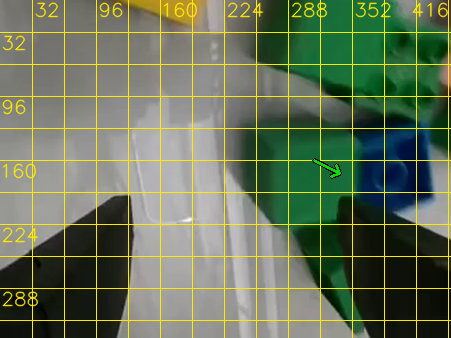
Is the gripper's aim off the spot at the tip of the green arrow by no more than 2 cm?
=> no
